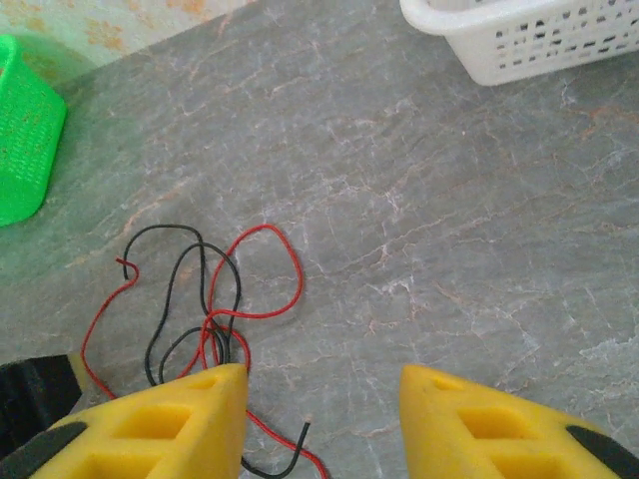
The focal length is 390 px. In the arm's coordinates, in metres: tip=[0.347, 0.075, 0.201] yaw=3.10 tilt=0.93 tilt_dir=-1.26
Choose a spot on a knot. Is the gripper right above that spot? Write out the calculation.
Knot: pixel (209, 317)
Spot straight below the gripper: (447, 392)
Error right in the image: about -0.177 m
Error up in the image: about 0.059 m
Image right, in the arm's axes = (cos(yaw), sin(yaw)) = (cos(3.10), sin(3.10)) = (-0.999, 0.042)
Image up, in the arm's axes = (-sin(yaw), cos(yaw)) = (-0.042, -0.999)
Move = error right * image right + error up * image up = -0.177 * (-0.999, 0.042) + 0.059 * (-0.042, -0.999) = (0.174, -0.066) m
Goal = tip + move = (0.347, 0.075) + (0.174, -0.066) = (0.521, 0.009) m
Distance to move = sqrt(0.174^2 + (-0.066)^2) = 0.186 m
Lined up (within 0.02 m)? 0.186 >= 0.02, so no
